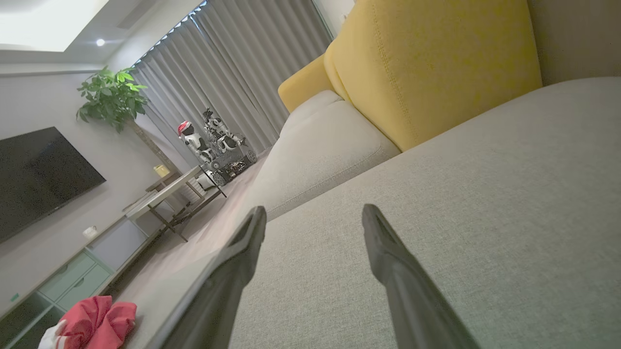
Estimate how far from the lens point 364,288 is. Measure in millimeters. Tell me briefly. 240 millimeters from the camera.
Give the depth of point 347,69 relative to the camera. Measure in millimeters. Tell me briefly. Roughly 912 millimeters from the viewpoint.
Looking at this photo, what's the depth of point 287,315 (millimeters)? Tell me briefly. Approximately 266 millimeters.
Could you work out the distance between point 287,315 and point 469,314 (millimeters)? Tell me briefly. Roughly 177 millimeters.
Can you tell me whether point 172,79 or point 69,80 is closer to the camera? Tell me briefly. Point 69,80 is closer.
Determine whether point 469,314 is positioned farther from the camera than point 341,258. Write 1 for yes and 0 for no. 0
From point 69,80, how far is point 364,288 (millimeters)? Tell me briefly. roughly 4239 millimeters
